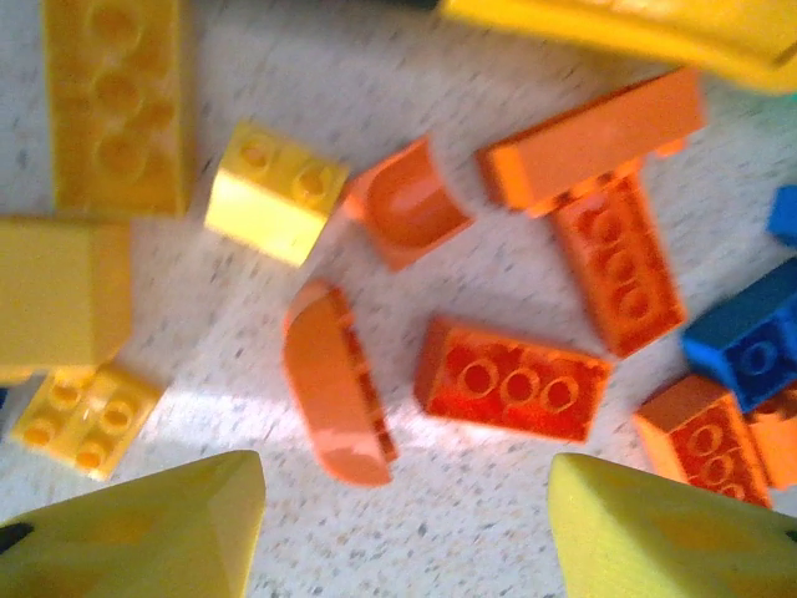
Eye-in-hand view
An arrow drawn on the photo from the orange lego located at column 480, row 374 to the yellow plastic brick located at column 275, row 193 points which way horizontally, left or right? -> left
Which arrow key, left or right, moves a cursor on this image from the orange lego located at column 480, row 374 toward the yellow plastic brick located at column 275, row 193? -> left
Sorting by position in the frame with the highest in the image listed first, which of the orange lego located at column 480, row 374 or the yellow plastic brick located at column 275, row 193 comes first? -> the yellow plastic brick
